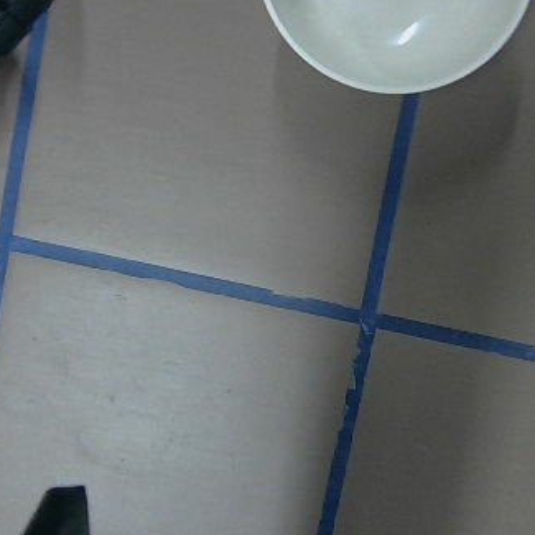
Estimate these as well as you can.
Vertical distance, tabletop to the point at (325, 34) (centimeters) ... 2.3
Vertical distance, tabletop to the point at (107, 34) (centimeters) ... 0.0
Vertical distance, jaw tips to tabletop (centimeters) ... 32.9
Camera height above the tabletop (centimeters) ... 48.8
